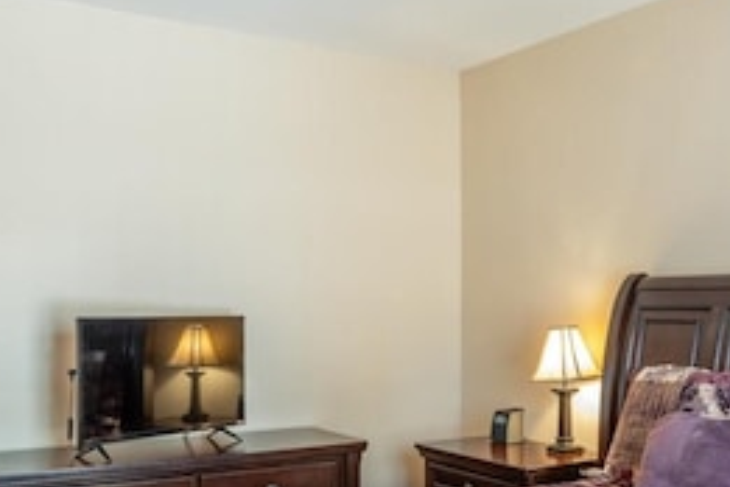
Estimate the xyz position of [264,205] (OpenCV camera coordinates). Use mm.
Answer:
(-432, -154, 4083)

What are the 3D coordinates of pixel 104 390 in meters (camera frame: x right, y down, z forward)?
(-0.92, 0.53, 3.29)

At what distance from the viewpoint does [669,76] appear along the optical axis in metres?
3.42

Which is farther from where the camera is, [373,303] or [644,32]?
[373,303]

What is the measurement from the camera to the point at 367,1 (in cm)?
363

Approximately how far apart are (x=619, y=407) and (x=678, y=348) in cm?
33

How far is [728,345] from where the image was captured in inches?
114

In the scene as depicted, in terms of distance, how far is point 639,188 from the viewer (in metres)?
3.52

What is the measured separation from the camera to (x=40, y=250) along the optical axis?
360 centimetres

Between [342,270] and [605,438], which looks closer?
[605,438]

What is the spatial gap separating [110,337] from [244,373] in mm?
745

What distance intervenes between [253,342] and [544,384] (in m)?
1.31

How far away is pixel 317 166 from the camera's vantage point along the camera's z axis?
424cm

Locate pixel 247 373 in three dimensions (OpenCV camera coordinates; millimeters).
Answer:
(-509, 581, 4004)

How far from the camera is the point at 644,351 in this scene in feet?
10.5

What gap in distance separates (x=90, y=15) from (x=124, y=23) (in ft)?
0.42

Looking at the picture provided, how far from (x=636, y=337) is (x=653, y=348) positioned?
9cm

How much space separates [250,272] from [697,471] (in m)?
2.28

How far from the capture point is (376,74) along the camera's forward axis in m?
4.44

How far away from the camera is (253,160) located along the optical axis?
4074 millimetres
